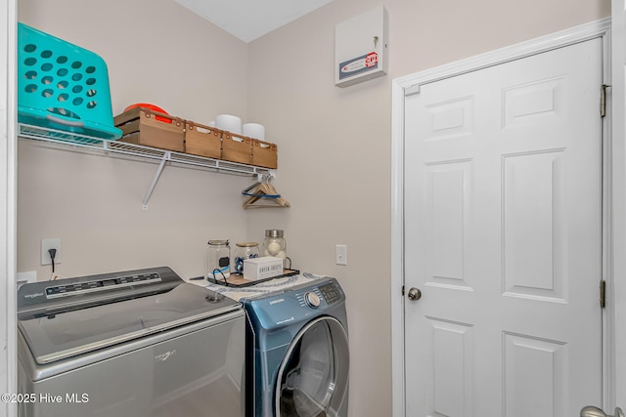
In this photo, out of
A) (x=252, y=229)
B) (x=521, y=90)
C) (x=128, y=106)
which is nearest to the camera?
(x=521, y=90)

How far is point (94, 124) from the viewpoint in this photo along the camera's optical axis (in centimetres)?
125

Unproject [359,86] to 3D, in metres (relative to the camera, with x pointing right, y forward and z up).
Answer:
(0.26, 1.85, 0.69)

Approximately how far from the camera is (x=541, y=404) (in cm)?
134

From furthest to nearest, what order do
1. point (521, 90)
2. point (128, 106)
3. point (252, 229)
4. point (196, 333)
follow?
point (252, 229) > point (128, 106) > point (521, 90) > point (196, 333)

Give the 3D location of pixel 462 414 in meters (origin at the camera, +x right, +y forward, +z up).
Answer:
(0.69, 1.52, -0.96)

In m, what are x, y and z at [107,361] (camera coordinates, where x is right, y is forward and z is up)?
(-0.59, 0.94, -0.44)

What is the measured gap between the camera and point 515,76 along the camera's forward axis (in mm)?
1405

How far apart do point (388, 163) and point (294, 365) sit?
4.01 ft

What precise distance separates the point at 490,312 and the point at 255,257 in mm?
1266

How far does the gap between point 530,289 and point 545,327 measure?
153 millimetres

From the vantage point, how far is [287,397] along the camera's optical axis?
5.64 ft

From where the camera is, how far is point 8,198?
22.7 inches

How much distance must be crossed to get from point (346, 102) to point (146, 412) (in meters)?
1.68

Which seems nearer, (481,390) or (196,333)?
(196,333)

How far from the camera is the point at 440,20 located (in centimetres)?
159

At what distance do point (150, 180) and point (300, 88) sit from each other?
1.06 meters

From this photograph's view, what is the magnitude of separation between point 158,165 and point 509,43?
1827 mm

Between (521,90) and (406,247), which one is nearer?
(521,90)

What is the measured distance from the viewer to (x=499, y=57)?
1.43m

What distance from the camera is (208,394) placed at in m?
1.20

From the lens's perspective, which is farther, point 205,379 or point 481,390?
point 481,390

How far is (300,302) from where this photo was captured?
156 cm
